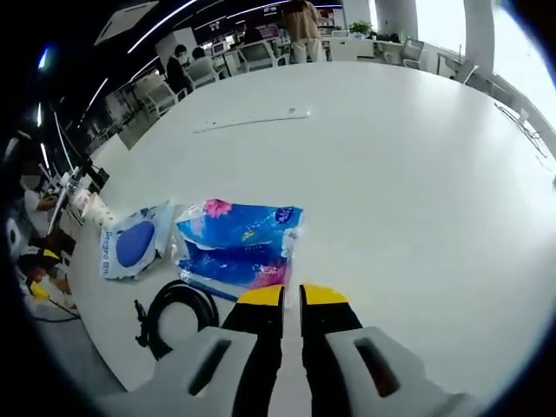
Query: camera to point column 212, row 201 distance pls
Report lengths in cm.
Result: 22.1 cm
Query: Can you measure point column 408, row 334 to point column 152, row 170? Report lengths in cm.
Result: 53.0 cm
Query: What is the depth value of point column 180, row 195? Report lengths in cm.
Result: 26.5 cm
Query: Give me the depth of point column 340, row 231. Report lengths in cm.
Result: 17.9 cm
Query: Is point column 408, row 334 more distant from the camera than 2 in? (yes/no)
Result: yes
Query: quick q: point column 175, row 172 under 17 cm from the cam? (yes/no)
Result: no
